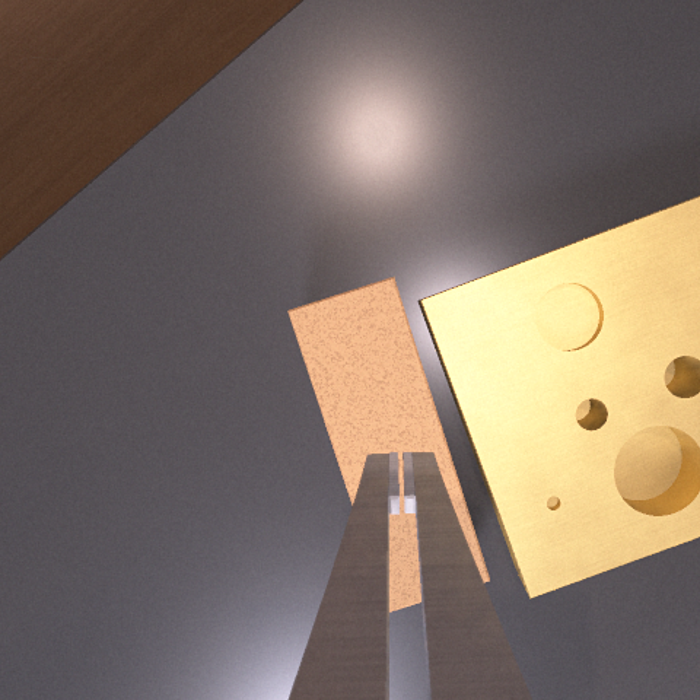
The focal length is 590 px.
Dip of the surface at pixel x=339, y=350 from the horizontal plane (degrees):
0
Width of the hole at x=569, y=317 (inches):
1
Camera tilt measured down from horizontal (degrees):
84
